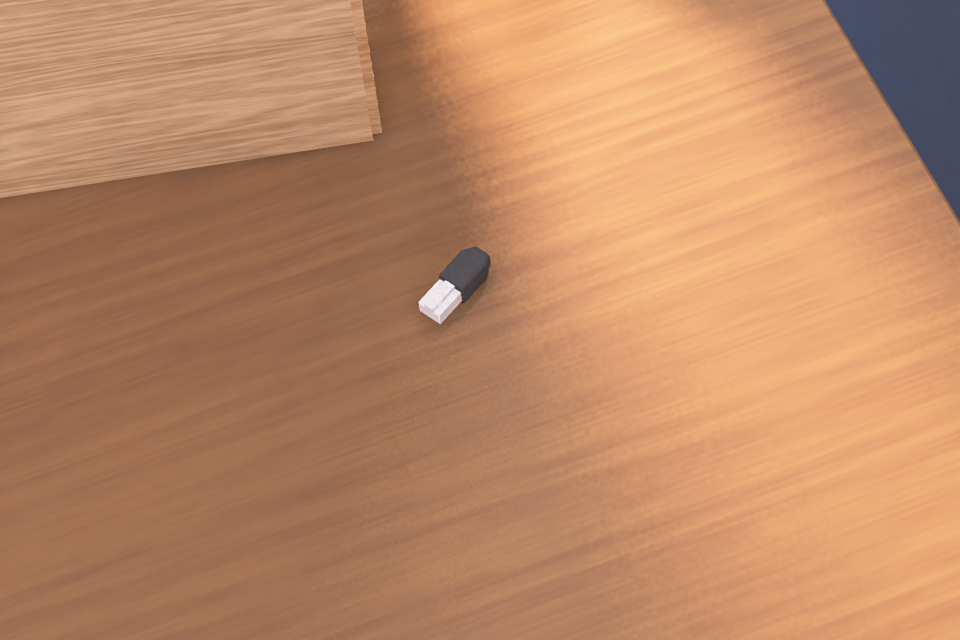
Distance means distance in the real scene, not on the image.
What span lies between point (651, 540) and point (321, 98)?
0.245 meters

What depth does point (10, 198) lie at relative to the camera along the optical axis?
3.231 ft

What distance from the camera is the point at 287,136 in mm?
976

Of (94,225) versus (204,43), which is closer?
(204,43)

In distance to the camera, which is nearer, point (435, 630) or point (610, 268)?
point (435, 630)

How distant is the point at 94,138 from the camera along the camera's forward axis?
956 mm

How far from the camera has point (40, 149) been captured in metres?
0.957

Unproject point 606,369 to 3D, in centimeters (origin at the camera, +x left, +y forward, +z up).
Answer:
(-5.4, 92.0, -2.1)

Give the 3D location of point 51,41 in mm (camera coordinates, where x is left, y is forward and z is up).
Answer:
(177, 898, 115)

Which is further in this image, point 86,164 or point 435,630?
point 86,164

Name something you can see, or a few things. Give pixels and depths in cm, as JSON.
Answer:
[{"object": "plug", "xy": [456, 283], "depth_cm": 93.0}]

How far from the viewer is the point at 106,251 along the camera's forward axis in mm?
967

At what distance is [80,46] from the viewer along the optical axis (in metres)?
0.903

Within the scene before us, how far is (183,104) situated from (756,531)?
308 mm

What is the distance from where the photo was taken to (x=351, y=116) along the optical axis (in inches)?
38.19

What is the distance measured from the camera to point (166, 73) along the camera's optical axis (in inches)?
36.46

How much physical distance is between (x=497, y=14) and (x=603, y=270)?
152 millimetres

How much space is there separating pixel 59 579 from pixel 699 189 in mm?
325
